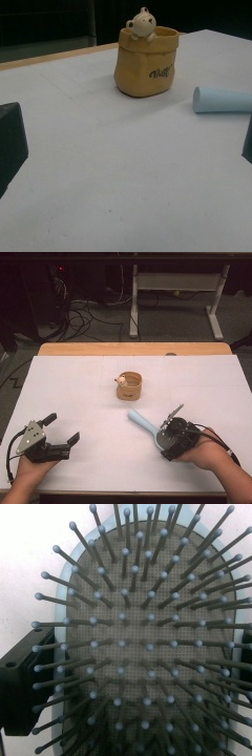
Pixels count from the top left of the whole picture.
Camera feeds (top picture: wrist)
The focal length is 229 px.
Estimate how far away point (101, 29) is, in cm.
179.2
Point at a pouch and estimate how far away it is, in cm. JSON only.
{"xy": [145, 65], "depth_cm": 27.9}
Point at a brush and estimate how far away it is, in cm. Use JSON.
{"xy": [237, 99], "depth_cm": 27.1}
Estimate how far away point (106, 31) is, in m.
1.822
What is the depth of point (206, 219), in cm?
15.7
